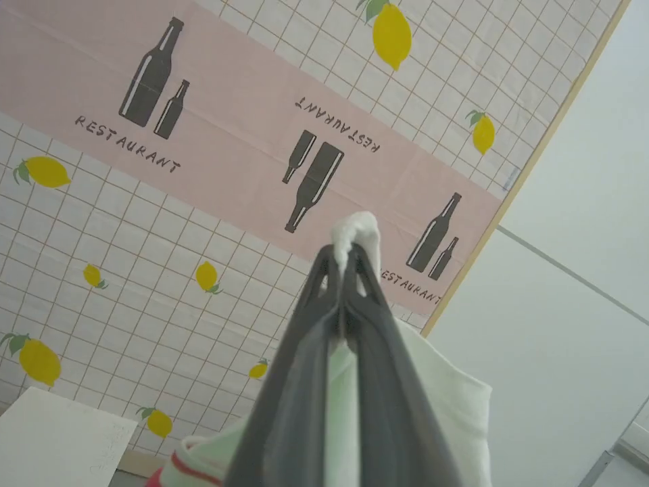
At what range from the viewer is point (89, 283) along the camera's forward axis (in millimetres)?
630

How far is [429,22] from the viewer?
59.3 centimetres

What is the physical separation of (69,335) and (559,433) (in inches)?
54.01

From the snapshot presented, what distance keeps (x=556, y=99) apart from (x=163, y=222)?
2.715 ft

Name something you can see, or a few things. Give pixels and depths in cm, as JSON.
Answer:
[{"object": "lemon-and-bottle patterned wall cloth", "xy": [100, 237], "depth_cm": 61.2}]

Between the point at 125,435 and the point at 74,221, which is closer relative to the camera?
the point at 74,221

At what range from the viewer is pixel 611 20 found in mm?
637

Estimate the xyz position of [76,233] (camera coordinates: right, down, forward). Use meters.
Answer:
(-0.458, -0.020, 0.605)

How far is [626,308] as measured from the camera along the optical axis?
78.8cm

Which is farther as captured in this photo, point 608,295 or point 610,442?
point 610,442

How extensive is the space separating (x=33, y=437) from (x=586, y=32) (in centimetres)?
132.5

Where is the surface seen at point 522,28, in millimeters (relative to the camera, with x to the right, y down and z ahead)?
(391, -424, 621)

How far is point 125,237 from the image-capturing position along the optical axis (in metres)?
0.617

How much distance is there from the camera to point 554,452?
1.081 metres

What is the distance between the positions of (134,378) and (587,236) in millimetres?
1025

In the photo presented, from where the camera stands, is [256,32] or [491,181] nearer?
[256,32]

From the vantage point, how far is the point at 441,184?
67.0 cm

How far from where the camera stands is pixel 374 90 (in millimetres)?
608
